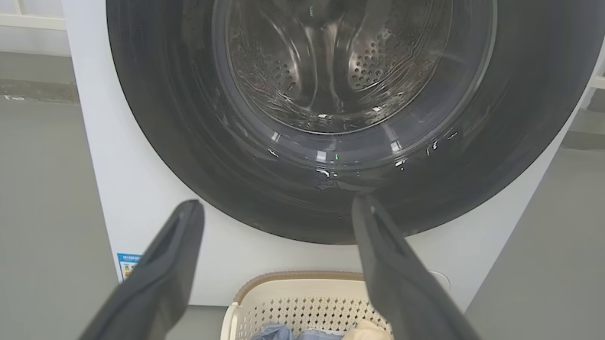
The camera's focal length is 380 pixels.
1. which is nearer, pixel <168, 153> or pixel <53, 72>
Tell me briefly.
For pixel <168, 153> versus pixel <53, 72>, closer to the camera is pixel <168, 153>.
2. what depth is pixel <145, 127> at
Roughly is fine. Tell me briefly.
The depth of pixel <145, 127> is 15 inches.
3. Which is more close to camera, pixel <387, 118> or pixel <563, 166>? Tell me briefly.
Of pixel <563, 166> and pixel <387, 118>, the one nearer the lens is pixel <387, 118>.
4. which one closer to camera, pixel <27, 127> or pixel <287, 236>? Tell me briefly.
Between pixel <27, 127> and pixel <287, 236>, the one that comes first in depth is pixel <287, 236>.
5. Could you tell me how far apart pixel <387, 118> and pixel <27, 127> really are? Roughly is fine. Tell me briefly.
A straight line from pixel <387, 118> to pixel <27, 127> would be 39 inches long.
